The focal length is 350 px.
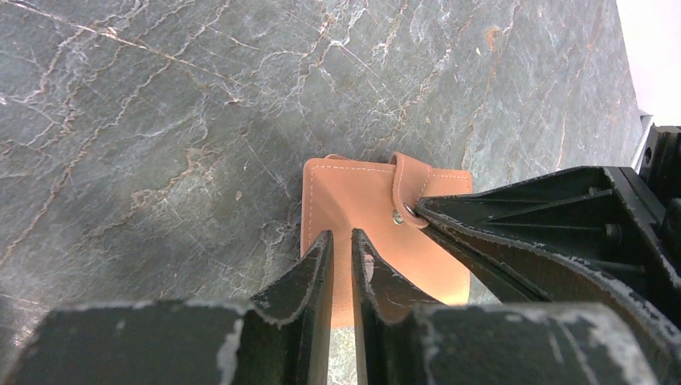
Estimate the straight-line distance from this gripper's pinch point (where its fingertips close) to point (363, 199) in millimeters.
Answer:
22

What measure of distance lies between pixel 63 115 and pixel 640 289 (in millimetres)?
174

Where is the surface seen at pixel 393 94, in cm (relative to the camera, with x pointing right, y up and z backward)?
(2.6, 5.4, -18.8)

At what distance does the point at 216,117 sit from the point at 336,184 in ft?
0.185

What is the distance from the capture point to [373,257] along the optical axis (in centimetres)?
10.7

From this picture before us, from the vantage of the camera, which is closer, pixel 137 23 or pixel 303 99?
pixel 137 23

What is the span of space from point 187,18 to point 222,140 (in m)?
0.046

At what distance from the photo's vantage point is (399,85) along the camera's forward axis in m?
0.190

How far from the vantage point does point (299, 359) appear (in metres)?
0.052

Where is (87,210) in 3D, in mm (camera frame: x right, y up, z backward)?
(-83, -5, -110)

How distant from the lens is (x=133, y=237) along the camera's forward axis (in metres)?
0.118

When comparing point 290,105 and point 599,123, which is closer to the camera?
point 290,105

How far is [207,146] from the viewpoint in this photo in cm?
13.1

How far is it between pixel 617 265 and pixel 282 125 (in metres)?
0.127

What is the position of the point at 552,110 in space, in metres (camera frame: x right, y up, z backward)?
(0.179, 0.073, -0.299)

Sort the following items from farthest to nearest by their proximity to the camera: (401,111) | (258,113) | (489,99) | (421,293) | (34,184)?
(489,99)
(401,111)
(258,113)
(34,184)
(421,293)

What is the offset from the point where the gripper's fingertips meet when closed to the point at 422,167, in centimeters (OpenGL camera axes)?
(4.2, 3.2, -3.3)

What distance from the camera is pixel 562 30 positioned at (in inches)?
12.11

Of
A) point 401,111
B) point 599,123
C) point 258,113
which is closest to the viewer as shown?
point 258,113

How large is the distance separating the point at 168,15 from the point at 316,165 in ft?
0.252

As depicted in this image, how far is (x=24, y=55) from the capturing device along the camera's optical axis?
0.329 ft

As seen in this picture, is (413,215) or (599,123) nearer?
(413,215)

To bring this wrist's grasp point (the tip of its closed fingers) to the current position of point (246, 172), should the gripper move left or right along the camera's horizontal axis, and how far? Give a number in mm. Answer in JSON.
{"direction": "left", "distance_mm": 38}

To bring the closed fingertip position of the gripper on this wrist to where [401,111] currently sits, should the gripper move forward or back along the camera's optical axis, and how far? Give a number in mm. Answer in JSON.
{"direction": "forward", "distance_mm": 42}

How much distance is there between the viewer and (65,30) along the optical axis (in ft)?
0.346

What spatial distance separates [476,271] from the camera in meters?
0.139

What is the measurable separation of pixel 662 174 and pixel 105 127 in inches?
7.45
